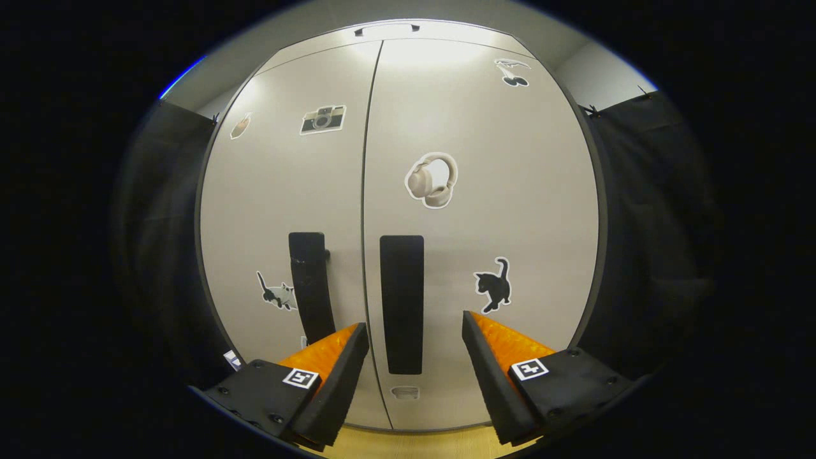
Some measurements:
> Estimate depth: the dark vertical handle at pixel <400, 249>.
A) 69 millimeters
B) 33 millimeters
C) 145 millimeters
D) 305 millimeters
C) 145 millimeters
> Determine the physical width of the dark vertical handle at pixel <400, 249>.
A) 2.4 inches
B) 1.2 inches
B) 1.2 inches
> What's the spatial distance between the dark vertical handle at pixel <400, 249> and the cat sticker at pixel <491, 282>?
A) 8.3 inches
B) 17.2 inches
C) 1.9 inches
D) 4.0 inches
D) 4.0 inches
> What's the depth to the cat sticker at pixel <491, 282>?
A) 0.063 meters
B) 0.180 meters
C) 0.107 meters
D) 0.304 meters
B) 0.180 meters
